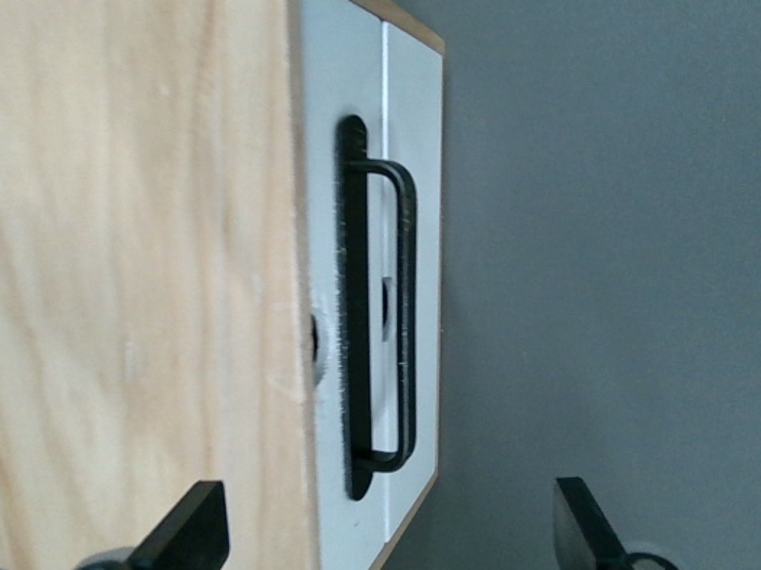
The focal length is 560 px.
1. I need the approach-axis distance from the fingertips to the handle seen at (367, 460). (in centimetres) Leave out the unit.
14.4
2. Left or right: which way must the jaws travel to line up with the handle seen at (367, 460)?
left
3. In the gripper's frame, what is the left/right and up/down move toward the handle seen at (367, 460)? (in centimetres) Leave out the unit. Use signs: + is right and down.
-2.3, 3.7
